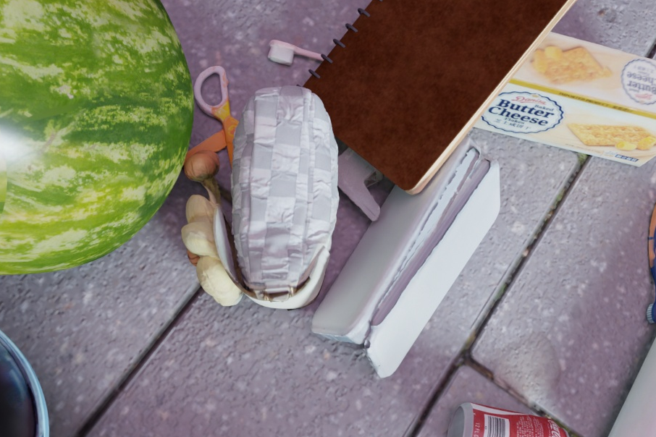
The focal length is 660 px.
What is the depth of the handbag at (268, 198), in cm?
53.0
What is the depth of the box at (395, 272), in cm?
57.3
